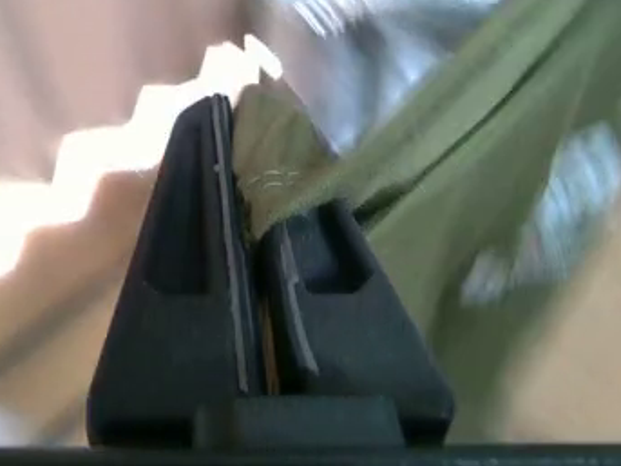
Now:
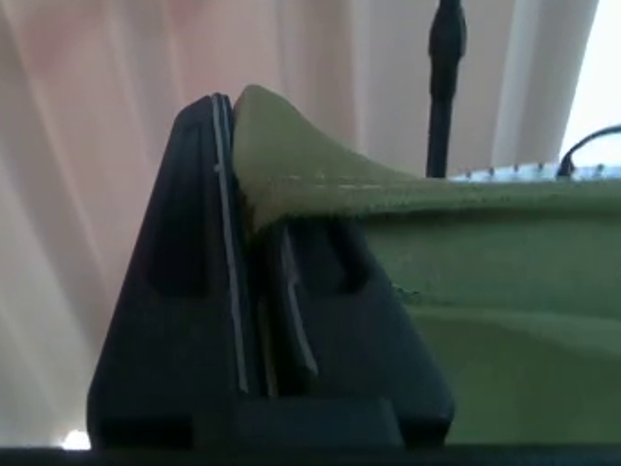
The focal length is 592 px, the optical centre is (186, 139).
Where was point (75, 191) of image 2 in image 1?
out of view
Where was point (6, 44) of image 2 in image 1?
out of view
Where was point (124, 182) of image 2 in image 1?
out of view
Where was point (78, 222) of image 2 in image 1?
out of view
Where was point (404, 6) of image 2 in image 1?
out of view
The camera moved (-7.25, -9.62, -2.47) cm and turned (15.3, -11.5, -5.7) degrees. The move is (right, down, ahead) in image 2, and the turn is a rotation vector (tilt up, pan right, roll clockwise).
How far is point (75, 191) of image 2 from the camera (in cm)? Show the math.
In image 1: out of view, so can't triangulate
Depth by eye ≈ 81.8 cm
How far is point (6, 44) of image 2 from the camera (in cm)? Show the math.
In image 1: out of view, so can't triangulate
Depth by eye ≈ 68.6 cm
